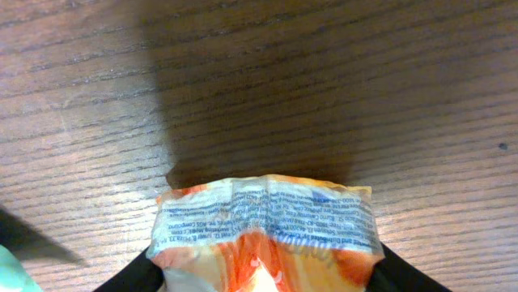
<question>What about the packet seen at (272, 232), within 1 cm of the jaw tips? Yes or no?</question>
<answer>no</answer>
